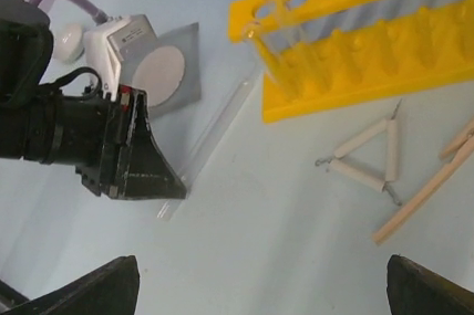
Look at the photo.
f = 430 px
Question: What is the lateral distance, with direction, from the gripper tips to the yellow holed rack at [462, 41]? In centimetres, please. Format: JSON Use signs: + is right.
Answer: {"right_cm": 17.0}

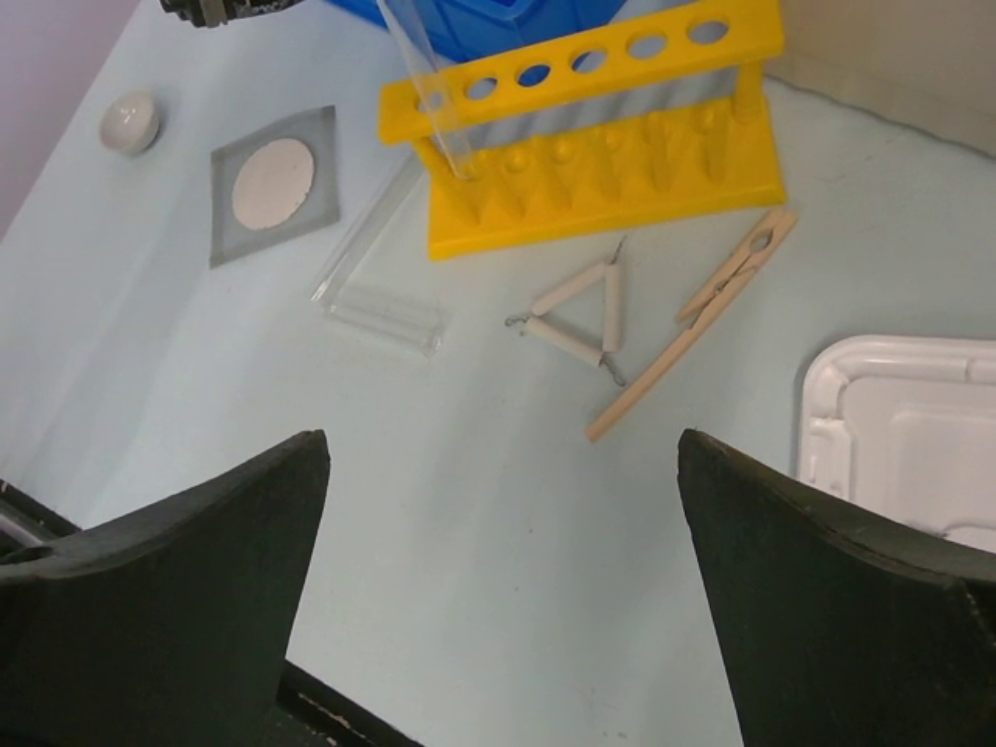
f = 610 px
Question: What is the lateral distance, with direction, from the gripper tips to the yellow test-tube rack at [696, 159]? In centimetres, please. Format: JSON Use signs: + is right.
Answer: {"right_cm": 12.2}

